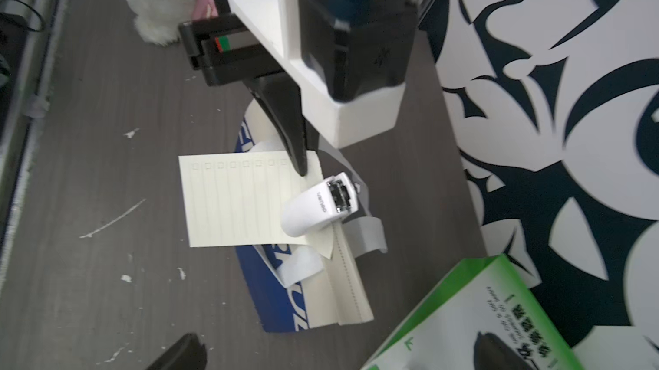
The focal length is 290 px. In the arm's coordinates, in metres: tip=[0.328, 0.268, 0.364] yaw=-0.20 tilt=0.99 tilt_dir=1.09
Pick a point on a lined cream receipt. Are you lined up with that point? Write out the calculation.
Lined cream receipt: at (237, 186)
Going straight down, the gripper lands at: (244, 339)
Offset right in the picture ~ -0.043 m
Offset up in the picture ~ 0.103 m
Picture right, in the arm's axes = (cos(yaw), sin(yaw)) = (cos(-0.20), sin(-0.20)) = (0.980, -0.199)
Picture up, in the arm's axes = (-sin(yaw), cos(yaw)) = (0.199, 0.980)
Move = offset right * picture right + offset up * picture up = -0.043 * (0.980, -0.199) + 0.103 * (0.199, 0.980) = (-0.022, 0.109) m
New position = tip + move = (0.328, 0.268) + (-0.022, 0.109) = (0.306, 0.377) m
Length of the move = sqrt((-0.022)**2 + 0.109**2) = 0.111 m
Lined up (within 0.02 m)? 0.111 >= 0.02, so no
